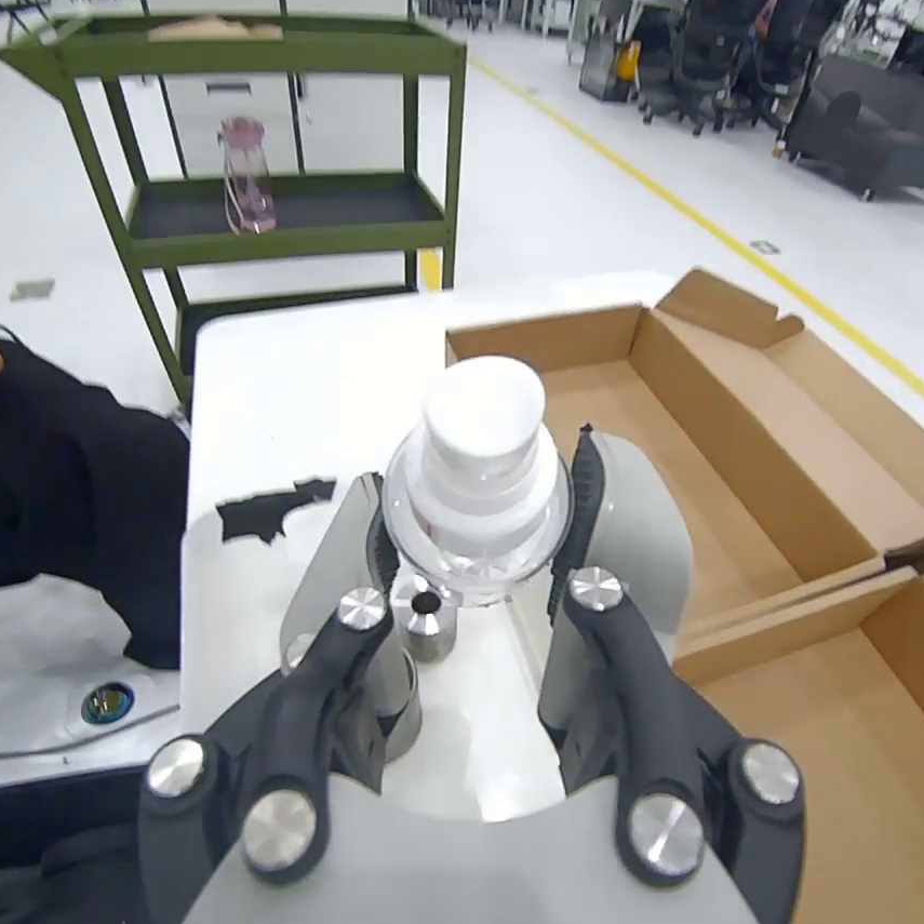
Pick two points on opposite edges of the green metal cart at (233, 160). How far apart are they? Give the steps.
Real size ≈ 68.4 cm
Edges: (104, 217), (464, 61)
Apparent size = √((464 - 104)² + (217 - 61)²) = 392 px
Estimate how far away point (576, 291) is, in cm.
64.8
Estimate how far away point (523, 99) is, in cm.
349.3
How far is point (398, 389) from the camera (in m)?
0.51
